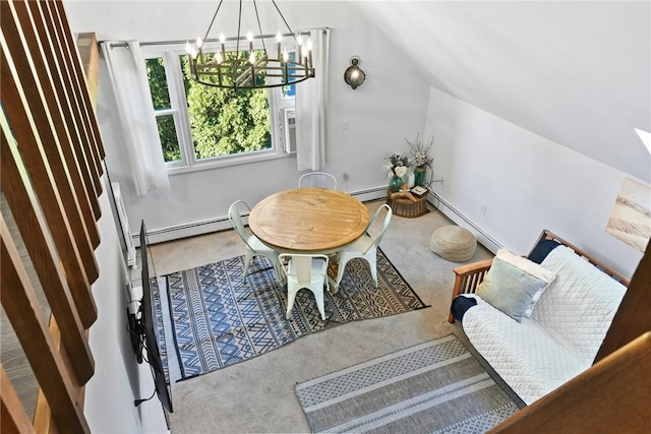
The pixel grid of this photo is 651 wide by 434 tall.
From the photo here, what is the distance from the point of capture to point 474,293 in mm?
4156

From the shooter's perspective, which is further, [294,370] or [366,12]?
[366,12]

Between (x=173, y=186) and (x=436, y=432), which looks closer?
(x=436, y=432)

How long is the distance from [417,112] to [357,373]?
338 cm

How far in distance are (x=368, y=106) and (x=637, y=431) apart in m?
5.29

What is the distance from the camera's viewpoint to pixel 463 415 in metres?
3.35

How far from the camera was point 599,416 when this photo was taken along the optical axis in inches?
14.4

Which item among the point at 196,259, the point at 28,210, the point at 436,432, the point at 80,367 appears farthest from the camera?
the point at 196,259

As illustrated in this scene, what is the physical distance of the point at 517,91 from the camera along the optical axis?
3416 mm

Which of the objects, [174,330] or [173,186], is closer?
[174,330]

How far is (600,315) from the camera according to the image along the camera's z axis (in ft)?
10.7

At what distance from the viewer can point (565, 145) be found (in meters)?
3.91

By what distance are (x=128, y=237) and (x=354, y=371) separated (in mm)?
2531

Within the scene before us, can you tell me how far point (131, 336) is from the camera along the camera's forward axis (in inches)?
96.7

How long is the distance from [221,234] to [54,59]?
164 inches

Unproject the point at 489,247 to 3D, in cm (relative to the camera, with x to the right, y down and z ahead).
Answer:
(183, 34, 511)

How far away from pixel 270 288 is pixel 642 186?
129 inches

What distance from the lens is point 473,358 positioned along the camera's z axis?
3.80 metres

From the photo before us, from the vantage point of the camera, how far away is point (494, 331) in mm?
3467

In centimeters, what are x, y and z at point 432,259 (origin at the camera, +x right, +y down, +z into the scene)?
(117, 46, 499)

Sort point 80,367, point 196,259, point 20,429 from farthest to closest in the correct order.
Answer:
point 196,259 > point 80,367 > point 20,429

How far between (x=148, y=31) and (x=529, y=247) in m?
4.20

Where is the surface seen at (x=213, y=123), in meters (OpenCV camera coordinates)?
(-1.21, -1.01, 4.96)
